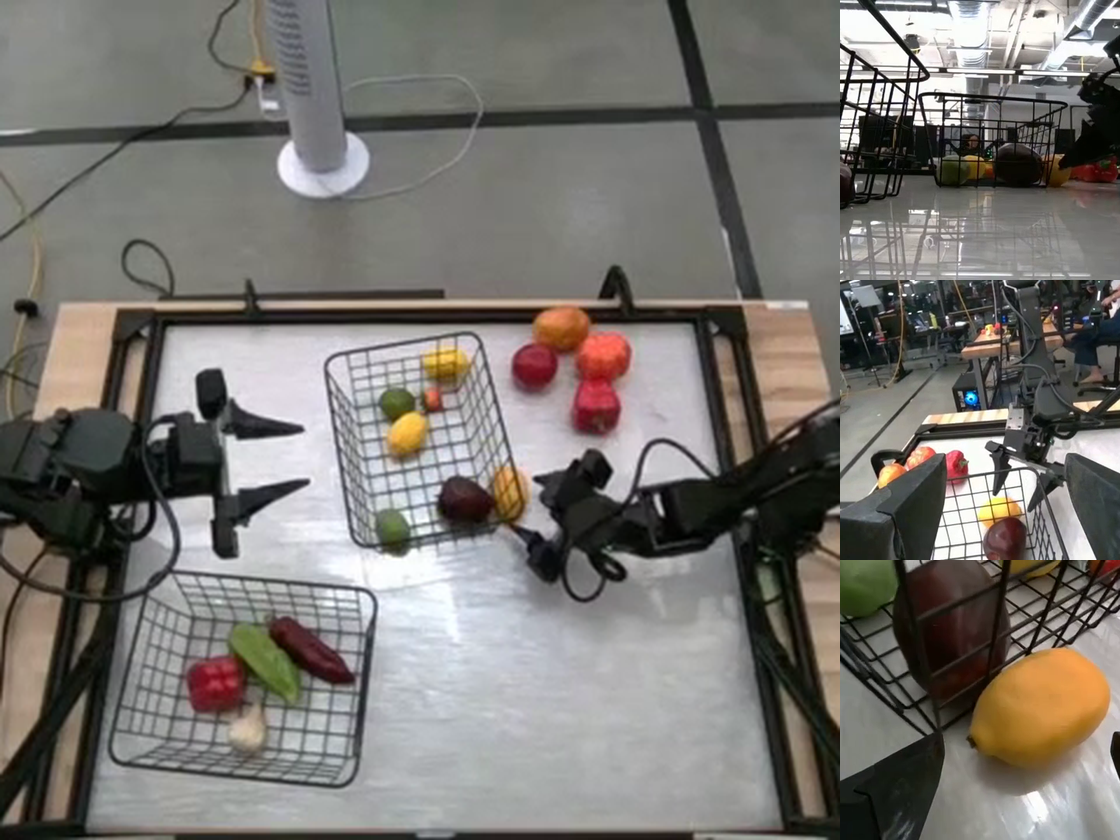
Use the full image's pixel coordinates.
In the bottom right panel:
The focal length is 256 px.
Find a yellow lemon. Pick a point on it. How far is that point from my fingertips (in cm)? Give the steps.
Where the fingertips would meet: pixel (1028, 744), depth ~ 10.9 cm
Yellow lemon: pixel (1041, 708), depth ~ 11.3 cm
Forward = object depth - fingertip depth = 11.3 - 10.9 = 0.4 cm
Right of the fingertips ~ 0.6 cm
Down from the fingertips ~ -1.5 cm
Total distance = sqrt(forward**2 + right**2 + down**2) = sqrt(0.4**2 + 0.6**2 + (-1.5)**2) = 1.7 cm
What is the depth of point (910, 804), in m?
0.08
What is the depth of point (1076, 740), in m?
0.12
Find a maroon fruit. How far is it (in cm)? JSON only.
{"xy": [947, 630], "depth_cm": 11.5}
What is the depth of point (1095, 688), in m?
0.12
